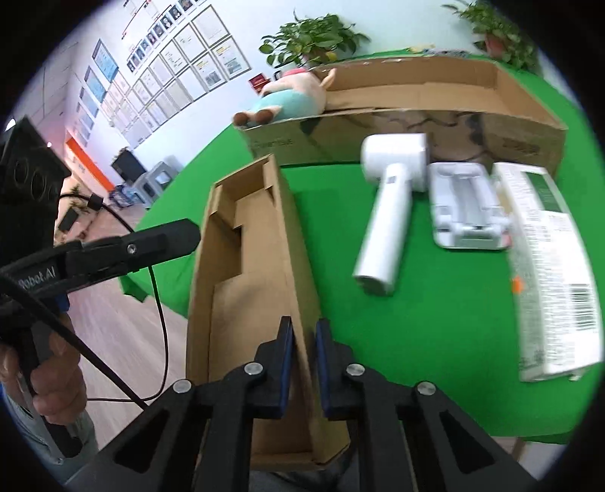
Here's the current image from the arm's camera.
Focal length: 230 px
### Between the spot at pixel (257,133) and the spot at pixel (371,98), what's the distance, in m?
0.257

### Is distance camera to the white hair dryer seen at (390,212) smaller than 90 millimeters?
No

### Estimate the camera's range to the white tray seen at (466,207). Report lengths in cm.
14.1

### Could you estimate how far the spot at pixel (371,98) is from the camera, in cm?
35.2

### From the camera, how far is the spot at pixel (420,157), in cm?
15.4

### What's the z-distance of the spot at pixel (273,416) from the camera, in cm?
6.2

